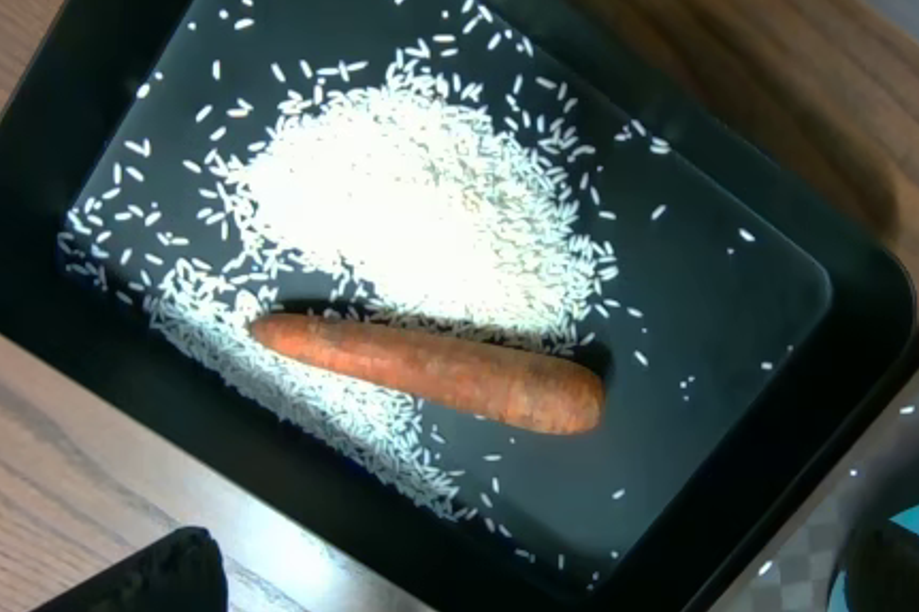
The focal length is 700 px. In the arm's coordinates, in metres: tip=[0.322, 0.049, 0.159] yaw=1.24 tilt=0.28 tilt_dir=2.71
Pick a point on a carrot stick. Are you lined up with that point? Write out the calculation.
Carrot stick: at (531, 391)
Spot straight below the gripper: (515, 328)
Offset right in the picture ≈ 0.006 m
Offset up in the picture ≈ -0.019 m
Picture right, in the arm's axes = (cos(yaw), sin(yaw)) = (cos(1.24), sin(1.24)) = (0.325, 0.946)
Picture up, in the arm's axes = (-sin(yaw), cos(yaw)) = (-0.946, 0.325)
Move = offset right · picture right + offset up · picture up = 0.006 · (0.325, 0.946) + (-0.019) · (-0.946, 0.325) = (0.020, 0.000) m
Goal = tip + move = (0.322, 0.049) + (0.020, 0.000) = (0.342, 0.049) m
Distance to move = √(0.020² + 0.000²) = 0.02000 m
Lined up (within 0.02 m)? 0.02000 ≥ 0.02, so no
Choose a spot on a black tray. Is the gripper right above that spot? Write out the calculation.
Black tray: at (711, 457)
Spot straight below the gripper: (515, 328)
Offset right in the picture ≈ 0.076 m
Offset up in the picture ≈ -0.051 m
Picture right, in the arm's axes = (cos(yaw), sin(yaw)) = (cos(1.24), sin(1.24)) = (0.325, 0.946)
Picture up, in the arm's axes = (-sin(yaw), cos(yaw)) = (-0.946, 0.325)
Move = offset right · picture right + offset up · picture up = 0.076 · (0.325, 0.946) + (-0.051) · (-0.946, 0.325) = (0.073, 0.055) m
Goal = tip + move = (0.322, 0.049) + (0.073, 0.055) = (0.395, 0.104) m
Distance to move = √(0.073² + 0.055²) = 0.091 m
Lined up (within 0.02 m)? 0.091 ≥ 0.02, so no
